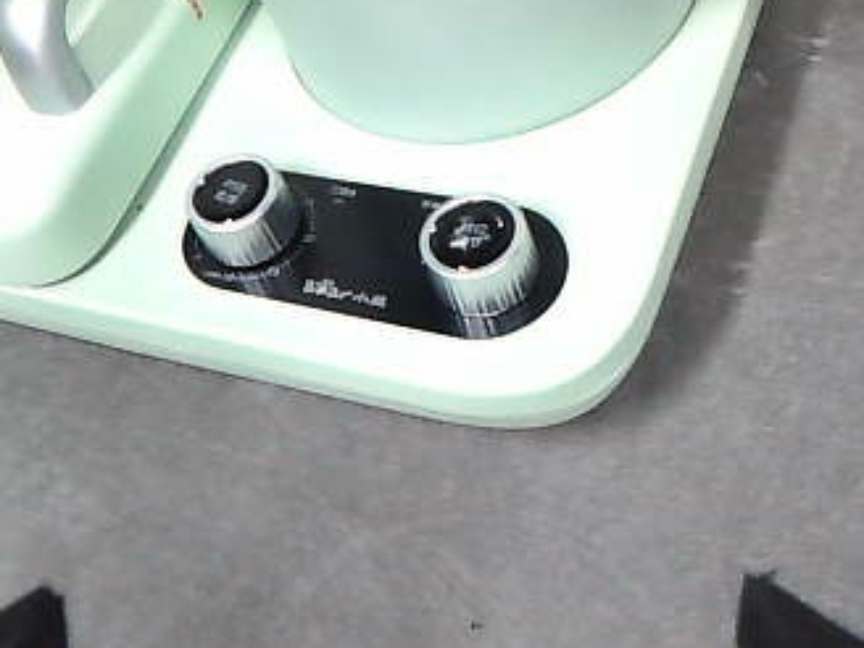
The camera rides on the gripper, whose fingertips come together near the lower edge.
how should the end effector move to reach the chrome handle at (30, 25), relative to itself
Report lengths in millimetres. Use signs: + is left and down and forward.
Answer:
[+120, -27, +293]
